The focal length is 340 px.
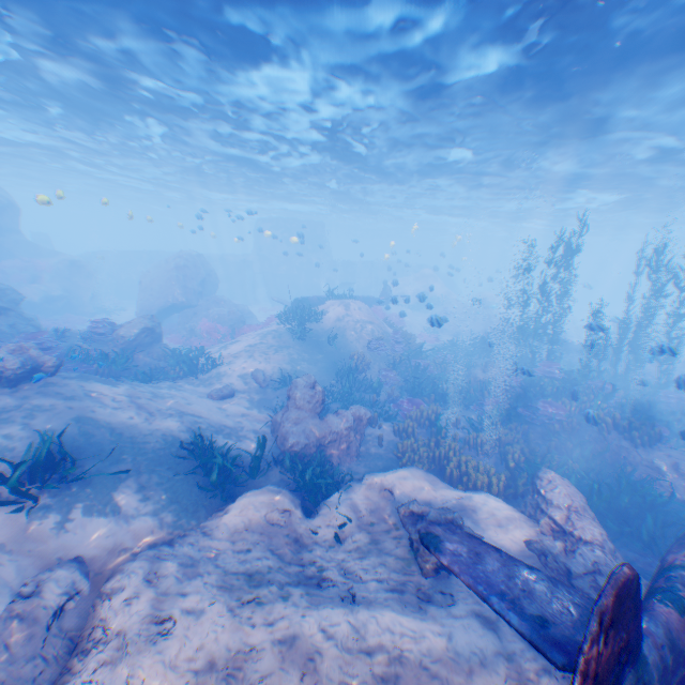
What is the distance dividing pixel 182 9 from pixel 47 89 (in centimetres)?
1099

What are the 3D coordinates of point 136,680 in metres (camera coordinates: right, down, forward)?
(-2.56, 4.19, 4.25)

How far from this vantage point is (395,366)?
18.0m

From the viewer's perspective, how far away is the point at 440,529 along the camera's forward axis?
5.40 metres

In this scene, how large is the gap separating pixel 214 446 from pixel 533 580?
24.0 feet

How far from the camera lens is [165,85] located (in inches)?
573

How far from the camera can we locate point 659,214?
32.8 meters

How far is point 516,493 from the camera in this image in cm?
923

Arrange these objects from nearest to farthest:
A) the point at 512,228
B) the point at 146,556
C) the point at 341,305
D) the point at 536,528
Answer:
1. the point at 146,556
2. the point at 536,528
3. the point at 341,305
4. the point at 512,228

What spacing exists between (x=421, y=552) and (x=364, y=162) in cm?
2352

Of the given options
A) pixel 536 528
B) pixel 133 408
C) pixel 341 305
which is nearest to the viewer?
pixel 536 528

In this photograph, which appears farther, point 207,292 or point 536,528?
point 207,292

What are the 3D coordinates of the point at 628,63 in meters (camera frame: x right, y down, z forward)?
(9.05, -8.81, 10.82)

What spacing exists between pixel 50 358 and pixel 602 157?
2684 centimetres

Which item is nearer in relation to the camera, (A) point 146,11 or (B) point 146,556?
(B) point 146,556

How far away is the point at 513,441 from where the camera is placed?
12.2 meters

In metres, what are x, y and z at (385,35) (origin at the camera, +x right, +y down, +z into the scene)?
(1.32, -9.30, 10.39)

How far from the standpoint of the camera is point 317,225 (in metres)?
46.0

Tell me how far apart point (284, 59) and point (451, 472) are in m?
14.7

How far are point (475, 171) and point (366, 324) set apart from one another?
13.6 meters

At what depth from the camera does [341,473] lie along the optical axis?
9328 mm

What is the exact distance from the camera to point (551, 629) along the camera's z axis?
12.5 ft

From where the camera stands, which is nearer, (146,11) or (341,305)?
(146,11)
